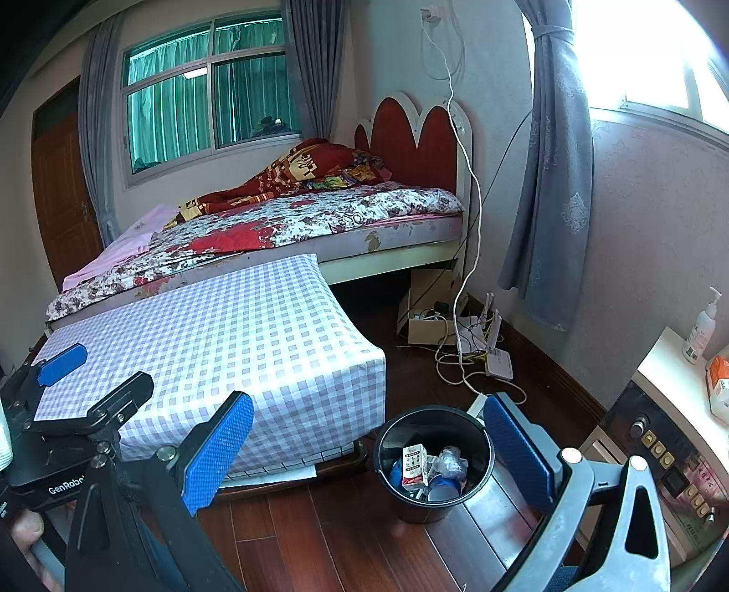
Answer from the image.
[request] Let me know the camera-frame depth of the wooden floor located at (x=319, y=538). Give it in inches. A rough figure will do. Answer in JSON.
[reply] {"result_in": 21}
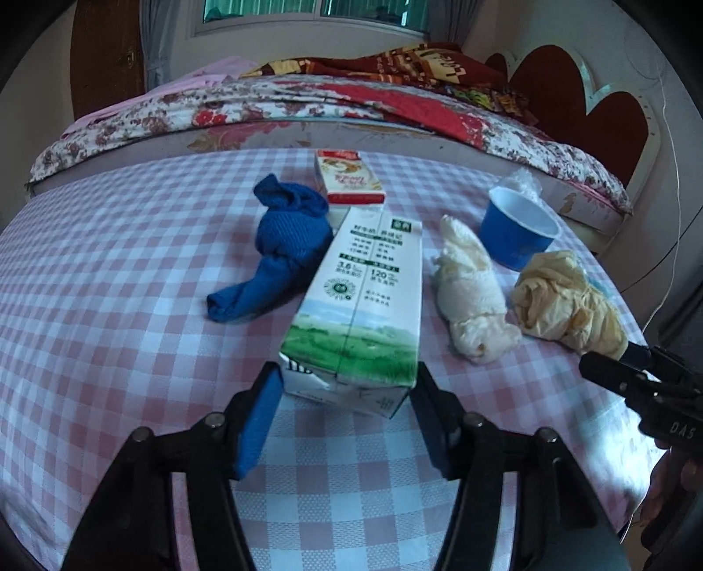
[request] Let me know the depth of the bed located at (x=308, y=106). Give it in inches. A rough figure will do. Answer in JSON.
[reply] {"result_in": 14}
